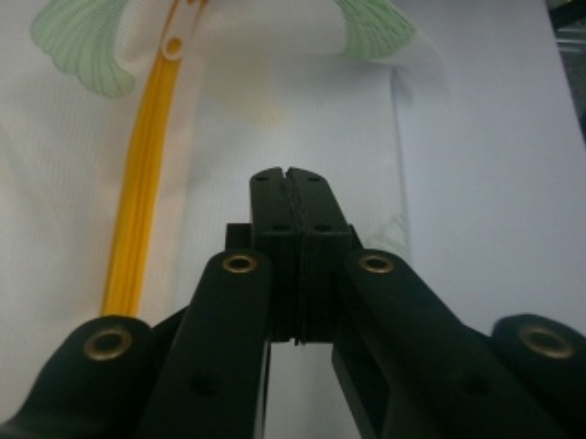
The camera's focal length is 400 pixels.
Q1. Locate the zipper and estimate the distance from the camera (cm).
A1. 141,183, 14.6 centimetres

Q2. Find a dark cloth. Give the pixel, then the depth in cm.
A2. Can't see any dark cloth

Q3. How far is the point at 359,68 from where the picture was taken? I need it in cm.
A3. 16.7

